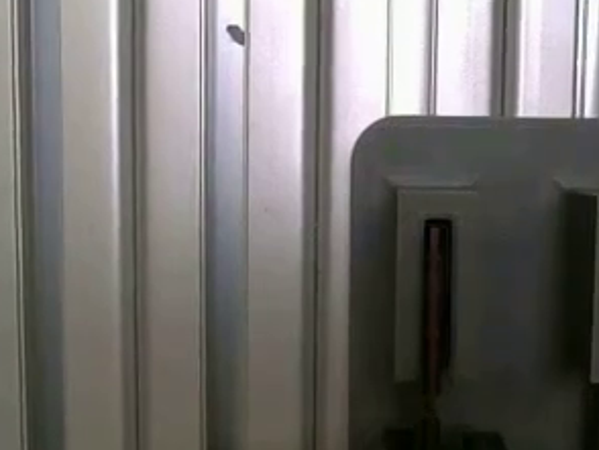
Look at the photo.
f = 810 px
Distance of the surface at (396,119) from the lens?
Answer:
The surface at (396,119) has a depth from the camera of 0.165 metres.
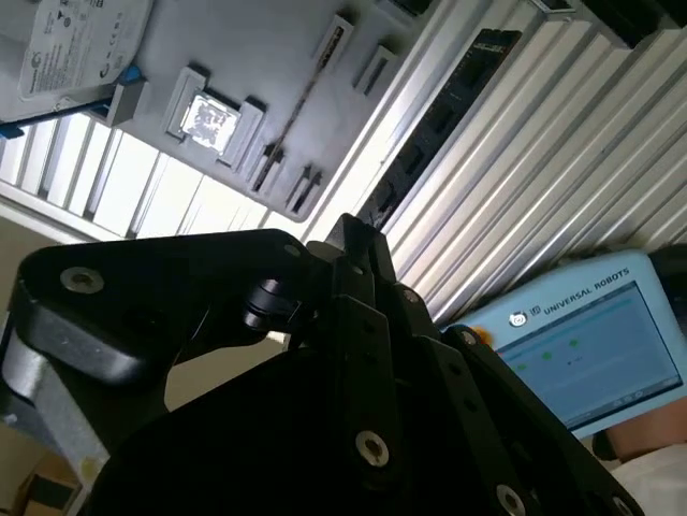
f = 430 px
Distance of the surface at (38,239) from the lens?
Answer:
The surface at (38,239) has a depth from the camera of 0.393 metres.
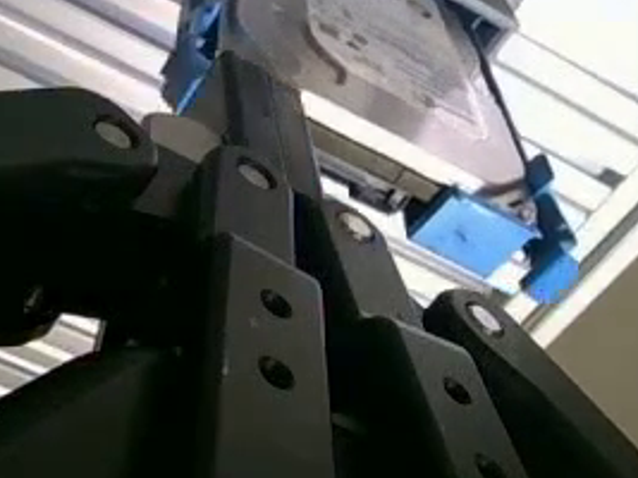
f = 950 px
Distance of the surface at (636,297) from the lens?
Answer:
The surface at (636,297) has a depth from the camera of 1.585 metres.
